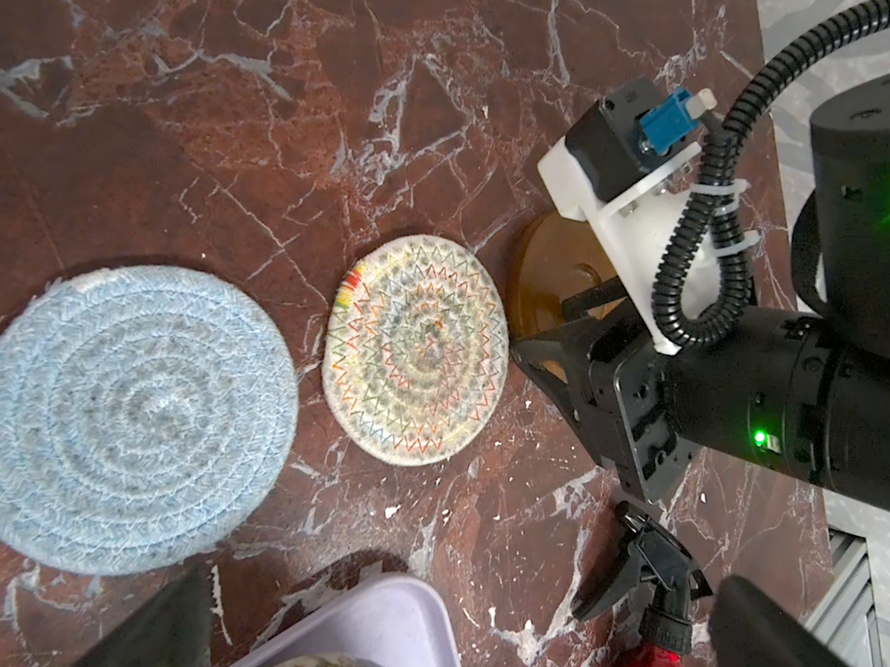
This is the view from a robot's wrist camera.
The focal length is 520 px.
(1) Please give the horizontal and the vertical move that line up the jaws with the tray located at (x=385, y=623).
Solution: left 1.3 inches; down 5.8 inches
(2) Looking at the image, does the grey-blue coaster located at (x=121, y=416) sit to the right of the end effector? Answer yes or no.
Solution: no
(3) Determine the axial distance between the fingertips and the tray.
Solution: 3.9 inches
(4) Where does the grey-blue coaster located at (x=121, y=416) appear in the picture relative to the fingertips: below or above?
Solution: above
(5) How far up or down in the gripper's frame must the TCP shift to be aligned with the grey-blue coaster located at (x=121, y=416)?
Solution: down 1.1 inches
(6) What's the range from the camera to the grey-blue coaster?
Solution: 7.4 inches
